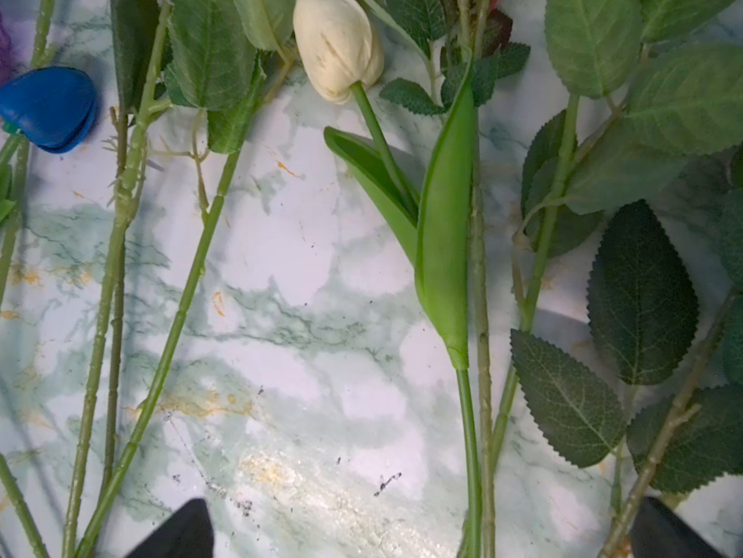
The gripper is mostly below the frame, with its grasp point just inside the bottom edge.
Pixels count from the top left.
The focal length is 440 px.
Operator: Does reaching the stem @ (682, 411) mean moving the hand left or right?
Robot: Right.
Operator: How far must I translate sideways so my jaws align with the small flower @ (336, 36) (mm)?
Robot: 32 millimeters to the left.
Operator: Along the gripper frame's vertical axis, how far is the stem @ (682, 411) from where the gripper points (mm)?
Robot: 26 millimeters down.
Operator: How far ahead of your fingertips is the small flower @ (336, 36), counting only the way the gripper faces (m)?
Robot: 0.139 meters.
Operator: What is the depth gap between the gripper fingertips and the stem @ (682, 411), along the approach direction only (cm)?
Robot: 6.1 centimeters.
